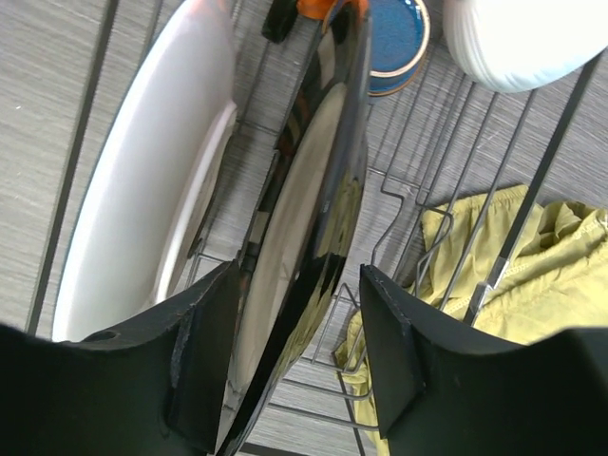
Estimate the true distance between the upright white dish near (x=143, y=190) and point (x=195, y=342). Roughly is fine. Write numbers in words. Six centimetres
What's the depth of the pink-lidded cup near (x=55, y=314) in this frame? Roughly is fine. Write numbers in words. Not in the image
